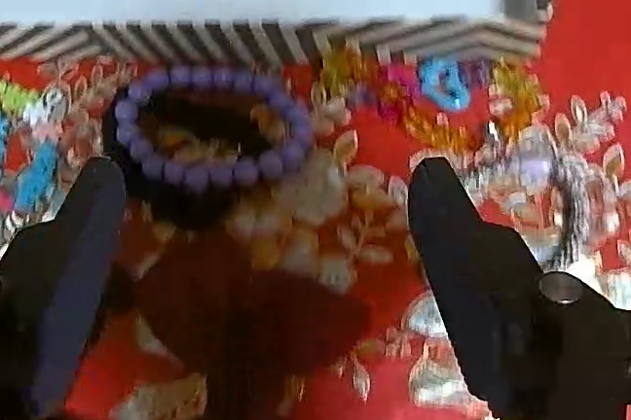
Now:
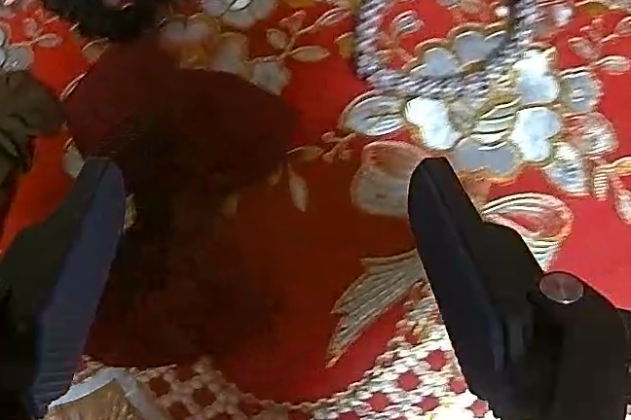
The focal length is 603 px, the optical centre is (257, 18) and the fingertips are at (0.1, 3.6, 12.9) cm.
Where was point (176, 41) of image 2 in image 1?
[249, 234]
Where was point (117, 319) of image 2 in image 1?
out of view
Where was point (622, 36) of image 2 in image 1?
out of view
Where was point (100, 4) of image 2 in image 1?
[175, 193]
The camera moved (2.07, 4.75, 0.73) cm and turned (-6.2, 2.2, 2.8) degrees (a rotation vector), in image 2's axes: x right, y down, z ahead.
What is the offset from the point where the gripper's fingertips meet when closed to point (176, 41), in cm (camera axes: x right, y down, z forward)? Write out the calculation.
Match in image 1: (249, 234)
Lens distortion: too large to triangulate
Depth by eye ≈ 21.3 cm
Right of the camera = (x - centre x) * depth / focal length = (176 - 257) * 21.3 / 603 = -2.9 cm
Down from the camera = (y - centre y) * depth / focal length = (41 - 18) * 21.3 / 603 = 0.8 cm
From the fingertips = (right, down, depth) - fingertips = (-2.9, 0.8, 21.3) - (0.1, 3.6, 12.9) = (-3.0, -2.8, 8.4) cm
Is that point where the fingertips would close? no
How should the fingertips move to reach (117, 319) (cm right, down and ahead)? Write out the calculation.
Match in image 1: out of view, so can't triangulate
Depth by eye ≈ 17.4 cm
Right of the camera ≈ -4.6 cm
Down from the camera ≈ 9.8 cm
From the fingertips = (right, down, depth) - fingertips = (-4.6, 9.8, 17.4) - (0.1, 3.6, 12.9) = (-4.7, 6.2, 4.5) cm
Is that point where the fingertips would close? no
